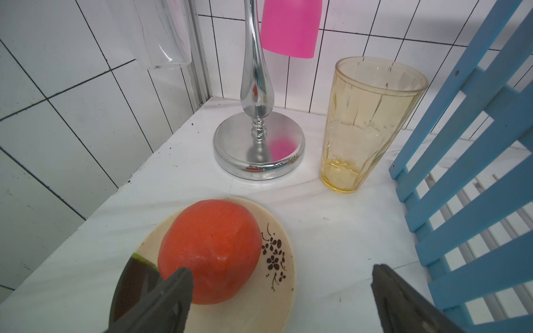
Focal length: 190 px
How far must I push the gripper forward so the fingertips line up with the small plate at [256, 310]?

about 1.0 in

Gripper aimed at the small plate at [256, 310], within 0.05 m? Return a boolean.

false

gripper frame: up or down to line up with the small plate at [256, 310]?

down

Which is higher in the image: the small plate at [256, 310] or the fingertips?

the fingertips

